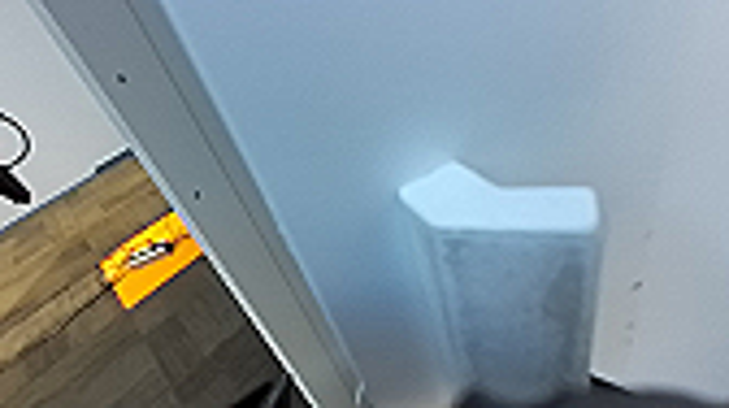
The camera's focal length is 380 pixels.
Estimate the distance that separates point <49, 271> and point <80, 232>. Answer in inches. Best guess: 13.4 inches.
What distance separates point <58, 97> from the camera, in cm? Point <58, 97> sits about 191.9 centimeters away.
